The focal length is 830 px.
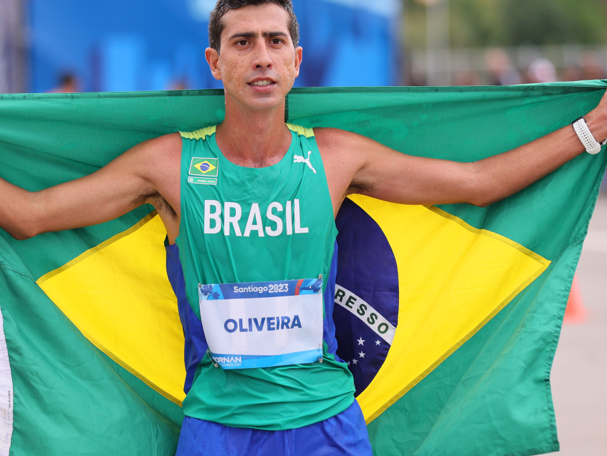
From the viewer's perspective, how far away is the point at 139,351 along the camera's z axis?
3.29 metres

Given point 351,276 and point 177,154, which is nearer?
point 177,154

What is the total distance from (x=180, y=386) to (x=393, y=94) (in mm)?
1457

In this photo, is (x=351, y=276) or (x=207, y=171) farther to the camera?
(x=351, y=276)

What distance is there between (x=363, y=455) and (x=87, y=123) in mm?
1617

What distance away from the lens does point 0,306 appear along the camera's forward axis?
297cm

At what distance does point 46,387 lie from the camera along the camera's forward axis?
296 cm

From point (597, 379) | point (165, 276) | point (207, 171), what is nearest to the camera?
point (207, 171)

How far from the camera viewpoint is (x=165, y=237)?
3.33 metres

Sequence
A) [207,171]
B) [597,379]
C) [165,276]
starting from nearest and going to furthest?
[207,171] → [165,276] → [597,379]

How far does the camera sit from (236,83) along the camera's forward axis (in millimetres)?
2761

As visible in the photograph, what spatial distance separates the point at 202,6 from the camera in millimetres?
14059

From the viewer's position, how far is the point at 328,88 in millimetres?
3376

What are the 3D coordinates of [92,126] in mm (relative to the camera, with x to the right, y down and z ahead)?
(-823, -394, 3211)

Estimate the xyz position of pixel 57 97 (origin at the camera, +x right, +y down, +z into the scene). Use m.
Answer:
(-0.95, -0.51, 3.18)

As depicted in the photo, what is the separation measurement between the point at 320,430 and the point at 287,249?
606 millimetres

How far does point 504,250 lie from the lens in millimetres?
3392

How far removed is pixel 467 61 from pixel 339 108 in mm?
33038

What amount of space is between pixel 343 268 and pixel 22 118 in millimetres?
1409

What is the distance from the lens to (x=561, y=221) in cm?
336

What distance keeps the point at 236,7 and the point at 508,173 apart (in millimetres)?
1208

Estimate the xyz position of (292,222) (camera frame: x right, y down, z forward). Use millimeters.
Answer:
(-37, -18, 2780)
